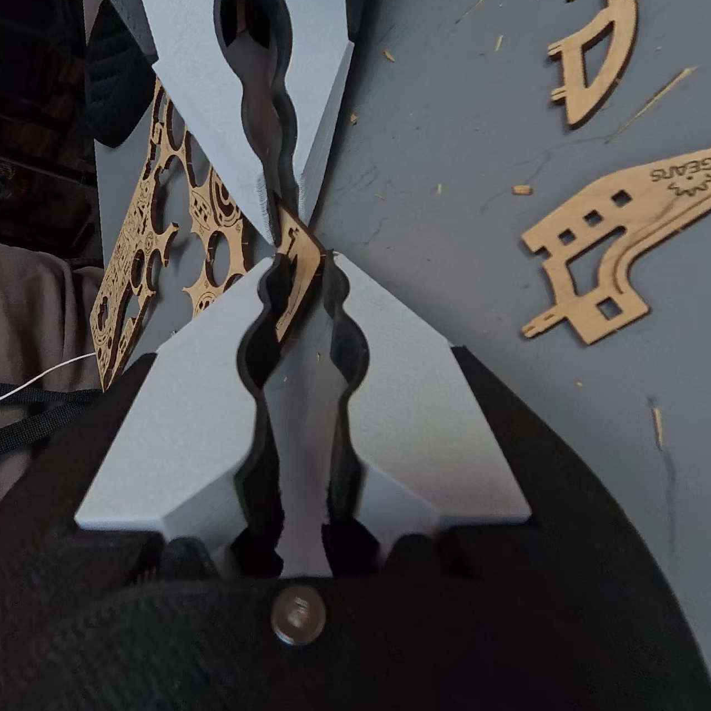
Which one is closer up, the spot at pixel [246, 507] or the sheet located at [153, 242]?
The spot at pixel [246, 507]

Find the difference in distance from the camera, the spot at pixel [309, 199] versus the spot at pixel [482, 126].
1.1 inches

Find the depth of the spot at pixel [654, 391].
3.8 inches

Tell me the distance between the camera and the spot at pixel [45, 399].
10.5 inches

